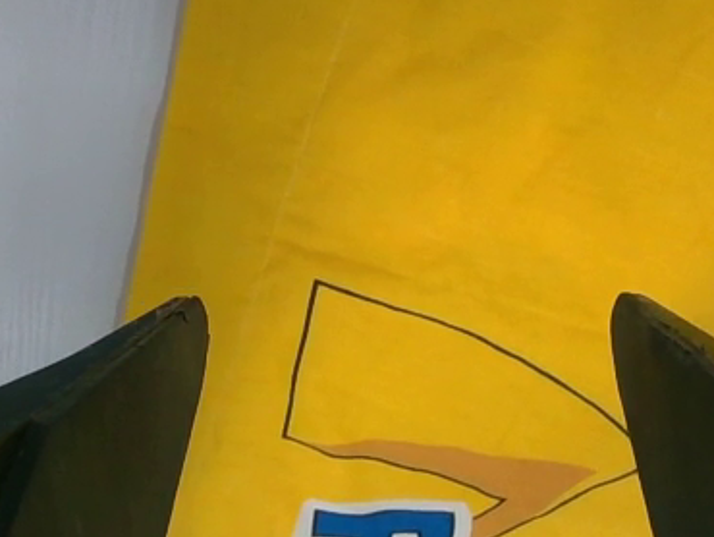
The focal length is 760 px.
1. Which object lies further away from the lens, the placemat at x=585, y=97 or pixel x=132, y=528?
placemat at x=585, y=97
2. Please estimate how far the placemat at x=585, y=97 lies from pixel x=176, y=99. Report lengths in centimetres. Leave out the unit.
12.0
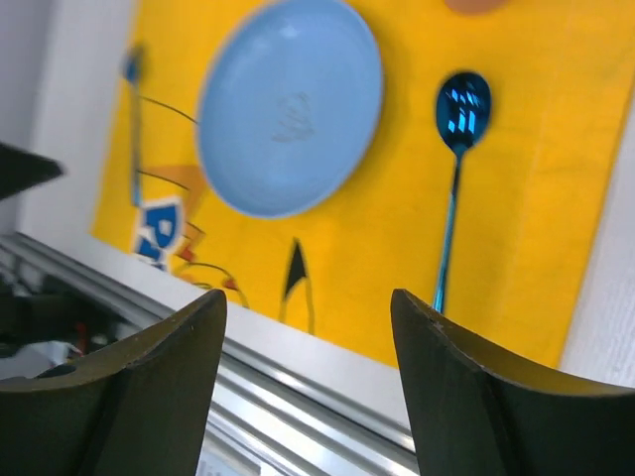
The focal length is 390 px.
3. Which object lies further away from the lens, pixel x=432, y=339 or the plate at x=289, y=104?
plate at x=289, y=104
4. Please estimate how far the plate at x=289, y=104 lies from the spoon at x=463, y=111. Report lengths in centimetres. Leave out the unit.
16.5
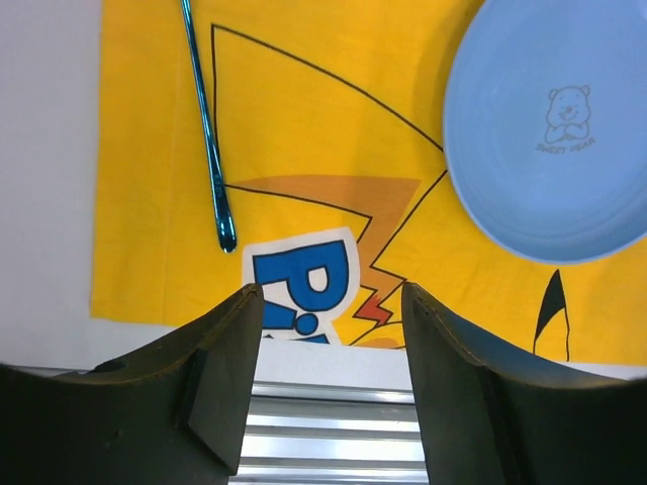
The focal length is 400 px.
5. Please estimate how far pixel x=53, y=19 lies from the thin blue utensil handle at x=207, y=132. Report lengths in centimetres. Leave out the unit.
10.0
